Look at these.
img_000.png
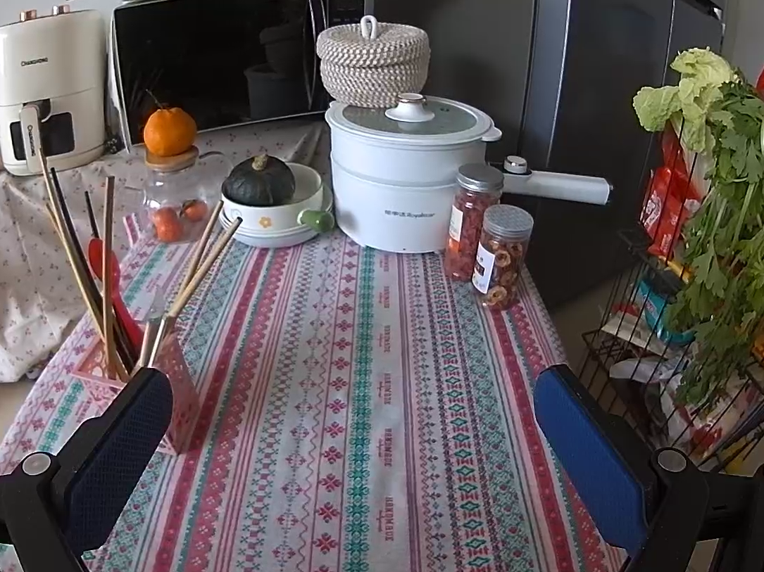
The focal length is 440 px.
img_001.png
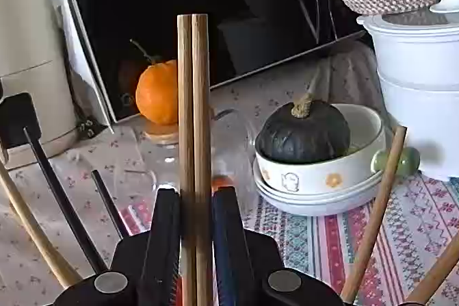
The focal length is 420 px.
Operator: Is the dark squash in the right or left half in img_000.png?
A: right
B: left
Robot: B
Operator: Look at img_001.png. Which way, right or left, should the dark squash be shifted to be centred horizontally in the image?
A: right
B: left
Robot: B
